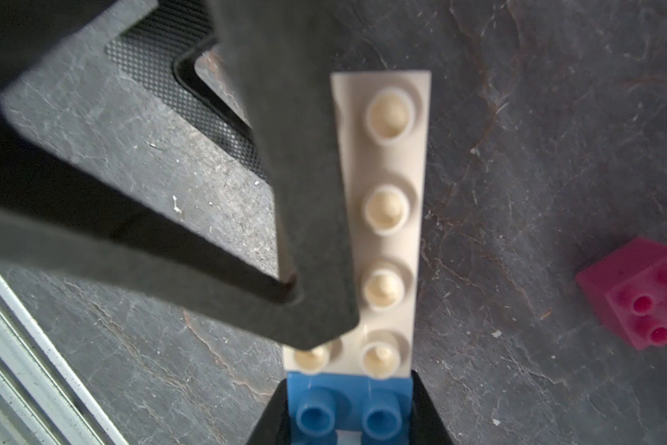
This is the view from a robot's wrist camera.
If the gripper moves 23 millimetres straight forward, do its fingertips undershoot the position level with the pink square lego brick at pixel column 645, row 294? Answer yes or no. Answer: Yes
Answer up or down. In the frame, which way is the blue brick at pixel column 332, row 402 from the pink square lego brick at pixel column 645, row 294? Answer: Down
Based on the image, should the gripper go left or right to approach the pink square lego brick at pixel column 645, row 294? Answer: Right
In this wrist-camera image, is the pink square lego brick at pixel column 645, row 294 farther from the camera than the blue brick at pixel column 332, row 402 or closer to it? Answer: Farther
